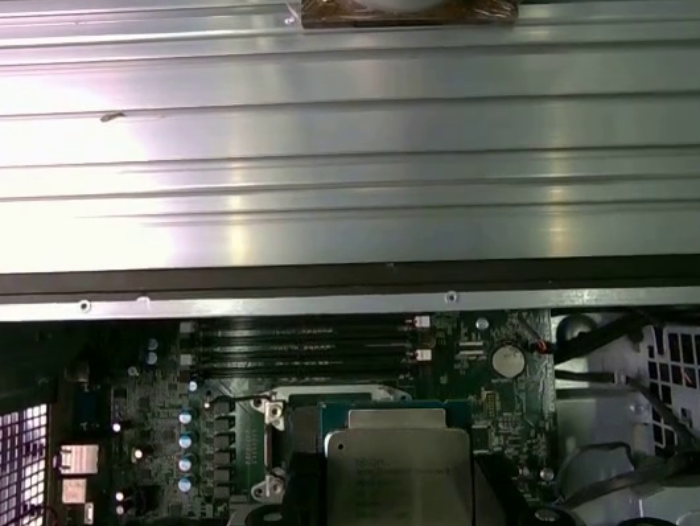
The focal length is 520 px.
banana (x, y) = No banana in this image.
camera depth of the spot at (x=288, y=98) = 38.8 centimetres.
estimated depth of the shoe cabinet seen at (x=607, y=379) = Not in this picture.
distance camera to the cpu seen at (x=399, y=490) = 14.4 centimetres.
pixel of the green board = (x=168, y=459)
